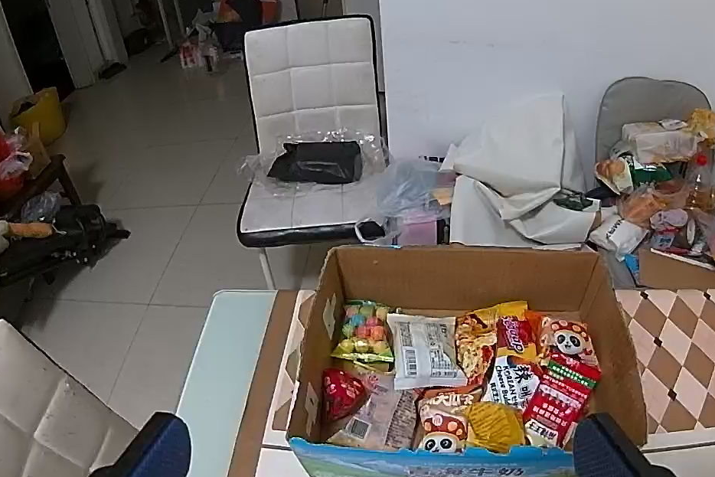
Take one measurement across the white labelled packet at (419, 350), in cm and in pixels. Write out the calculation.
True size ≈ 6.7 cm
Opposite edges: (394, 353), (453, 347)
Size in pixels = √((453 - 394)² + (353 - 347)²) = 59 px
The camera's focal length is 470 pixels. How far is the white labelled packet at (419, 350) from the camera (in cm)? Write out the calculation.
Distance = focal length · true size / size in pixels = 470 · 6.7 / 59 = 53.4 cm
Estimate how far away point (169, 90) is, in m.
2.996
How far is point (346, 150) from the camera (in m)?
1.365
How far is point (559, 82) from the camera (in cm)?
110.6
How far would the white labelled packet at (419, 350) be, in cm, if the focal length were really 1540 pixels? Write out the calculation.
Distance = focal length · true size / size in pixels = 1540 · 6.7 / 59 = 174.9 cm
